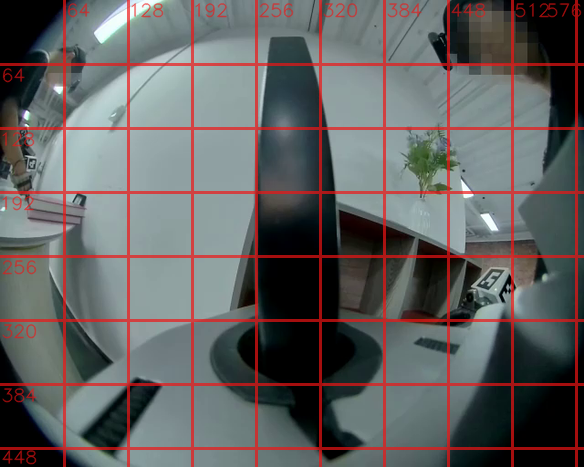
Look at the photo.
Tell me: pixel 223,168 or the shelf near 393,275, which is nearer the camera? shelf near 393,275
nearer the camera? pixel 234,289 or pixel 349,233 pixel 234,289
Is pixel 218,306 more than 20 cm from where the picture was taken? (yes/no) yes
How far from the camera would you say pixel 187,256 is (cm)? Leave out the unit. 31.1
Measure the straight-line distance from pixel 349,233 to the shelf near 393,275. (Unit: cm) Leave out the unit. 15.1
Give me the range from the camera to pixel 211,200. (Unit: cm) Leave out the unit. 32.8
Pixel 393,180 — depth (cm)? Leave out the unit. 38.5
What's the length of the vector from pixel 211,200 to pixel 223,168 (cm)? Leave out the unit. 9.6
